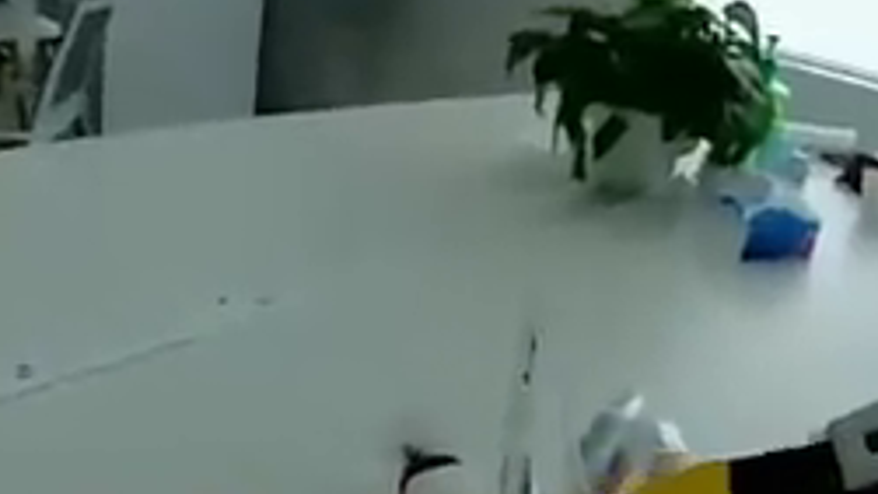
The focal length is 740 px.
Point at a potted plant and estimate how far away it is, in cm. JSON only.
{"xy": [669, 71], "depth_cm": 100.6}
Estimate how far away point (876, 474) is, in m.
0.126
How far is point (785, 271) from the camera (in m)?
0.885
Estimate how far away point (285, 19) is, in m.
3.919
